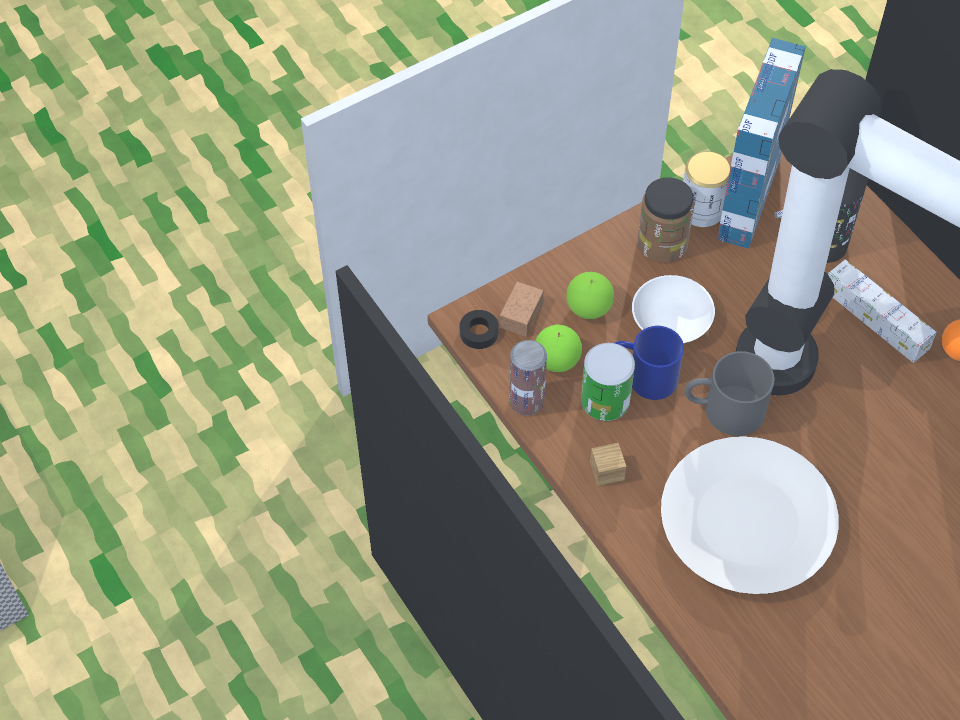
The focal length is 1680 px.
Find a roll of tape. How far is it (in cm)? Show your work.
Pixel: (477, 338)
Opposite edges: (460, 329), (498, 329)
Size in the image = 498 − 460 = 38 px
True size ≈ 5.9 cm
Depth = focal length × true size ÷ size in the image = 1680 × 5.9 ÷ 38 = 260.8 cm
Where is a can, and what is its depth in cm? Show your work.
Pixel: (607, 381)
Opposite edges: (583, 379), (631, 384)
Size in the image = √((631 − 583)² + (384 − 379)²) = 48 px
True size ≈ 7.0 cm
Depth = focal length × true size ÷ size in the image = 1680 × 7.0 ÷ 48 = 245.0 cm
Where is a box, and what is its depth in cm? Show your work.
Pixel: (521, 309)
Opposite edges: (510, 331), (532, 287)
Size in the image = √((532 − 510)² + (331 − 287)²) = 49 px
True size ≈ 7.8 cm
Depth = focal length × true size ÷ size in the image = 1680 × 7.8 ÷ 49 = 267.4 cm
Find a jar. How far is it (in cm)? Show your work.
Pixel: (665, 220)
Opposite edges: (660, 261), (671, 178)
Size in the image = √((671 − 660)² + (261 − 178)²) = 84 px
True size ≈ 13.6 cm
Depth = focal length × true size ÷ size in the image = 1680 × 13.6 ÷ 84 = 272.0 cm
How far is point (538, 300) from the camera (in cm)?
261.8
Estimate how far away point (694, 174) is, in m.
2.66
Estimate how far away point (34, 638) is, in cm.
311.6
